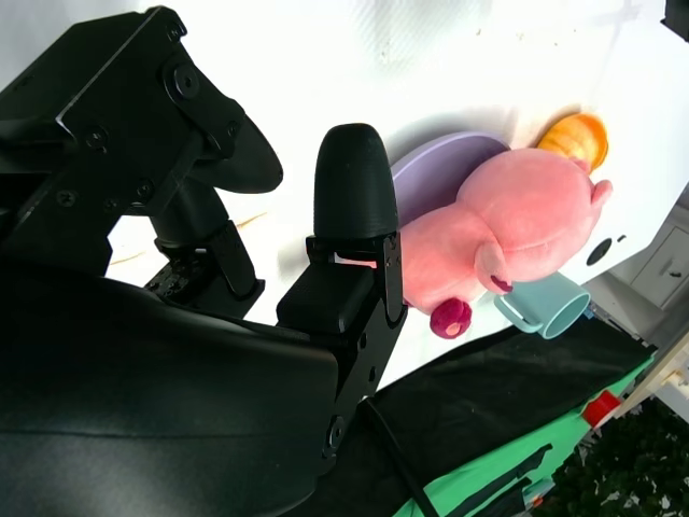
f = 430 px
Checking: how far is the point at <590, 475> from my camera right now? Reply in plain English.
Depth: 326.3 cm.

The point at <287, 215> is how far from the point at <671, 322>? Reply in plain English.
Approximately 214.1 cm.

What distance is there between the point at <255, 250> and the point at <429, 75>? Reply in plain English.
About 18.9 cm.

Kindly provide the distance between the point at <522, 111> and the point at <590, 475>. Reply in plain English.
Best guess: 379.8 cm.

What's the range from the camera to the point at <671, 322>? Reply in plain English.
Approximately 185.2 cm.

From where the camera is, is the point at <522, 111> the more distant one compared to the point at <255, 250>? (yes/no)
Yes

Could you estimate how far the point at <301, 243> is from the camera? Reply in plain English.
35.7 cm, roughly.

how far away is the point at <287, 215> from the camera in this shot
Reply in plain English.
Roughly 33.2 cm.

